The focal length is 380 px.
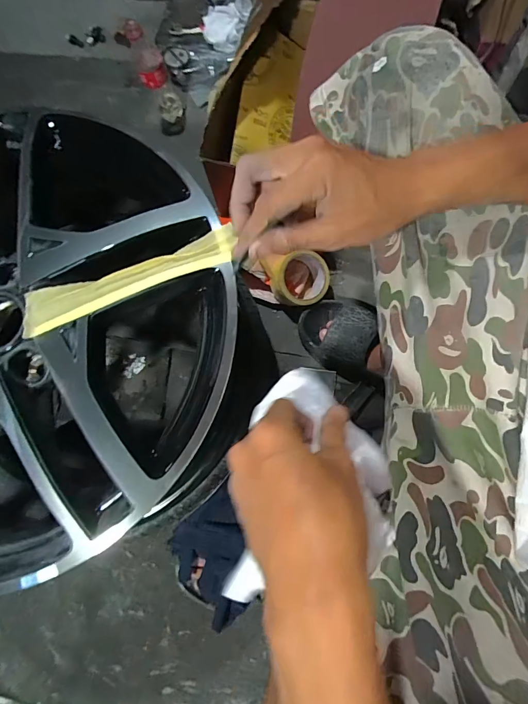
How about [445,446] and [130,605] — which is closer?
[445,446]

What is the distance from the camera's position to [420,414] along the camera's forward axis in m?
0.356

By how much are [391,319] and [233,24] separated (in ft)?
2.792

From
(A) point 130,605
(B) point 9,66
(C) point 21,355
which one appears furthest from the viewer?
(B) point 9,66

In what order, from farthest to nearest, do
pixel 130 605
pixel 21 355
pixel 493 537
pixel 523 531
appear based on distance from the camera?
pixel 130 605
pixel 21 355
pixel 493 537
pixel 523 531

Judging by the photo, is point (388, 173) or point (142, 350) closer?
point (388, 173)

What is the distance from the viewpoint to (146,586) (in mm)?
642

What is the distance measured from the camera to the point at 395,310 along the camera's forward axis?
370mm

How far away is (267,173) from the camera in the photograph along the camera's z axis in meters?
0.294

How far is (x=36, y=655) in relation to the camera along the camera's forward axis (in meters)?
0.621

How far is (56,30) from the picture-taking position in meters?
0.957

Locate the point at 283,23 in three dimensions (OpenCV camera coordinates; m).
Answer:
(0.035, -0.591, 0.688)

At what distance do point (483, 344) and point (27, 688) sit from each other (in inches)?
32.80

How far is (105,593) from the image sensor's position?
2.107 feet

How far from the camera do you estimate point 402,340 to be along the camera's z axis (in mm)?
366

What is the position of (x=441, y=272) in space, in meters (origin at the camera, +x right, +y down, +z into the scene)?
(0.159, -0.071, 0.343)

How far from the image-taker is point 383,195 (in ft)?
0.916

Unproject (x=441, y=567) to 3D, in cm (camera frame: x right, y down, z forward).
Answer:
(13.4, 16.2, 28.9)

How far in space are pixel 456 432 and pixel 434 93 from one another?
29.1cm

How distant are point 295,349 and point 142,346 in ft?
0.930

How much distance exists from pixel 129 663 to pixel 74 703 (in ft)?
0.318

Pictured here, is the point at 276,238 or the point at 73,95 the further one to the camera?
the point at 73,95

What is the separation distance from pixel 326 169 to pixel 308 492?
21.5 centimetres
